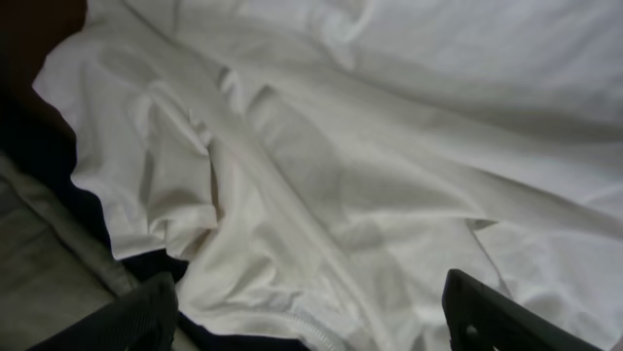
Query: Robot, how far forward along the gripper's axis is the creased t-shirt at (390,146) from your fingertips?
A. 6.3 centimeters
B. 2.9 centimeters
C. 13.6 centimeters
D. 1.3 centimeters
Result: C. 13.6 centimeters
Query: Determine if the end effector, advanced 30 centimeters along its pointing direction, would still be short of the khaki garment at (40,283).
A. Yes
B. No
Result: B. No
Query: Horizontal alignment with the khaki garment at (40,283) requires moving which way, left or right?
A. left
B. right
Result: A. left
Query: Say the depth of the black garment at (44,175).
A. 78.6 centimeters
B. 45.0 centimeters
C. 25.8 centimeters
D. 137.2 centimeters
Result: C. 25.8 centimeters
Query: What direction, left or right, puts the gripper in line with the black garment at (44,175)?
A. right
B. left
Result: B. left
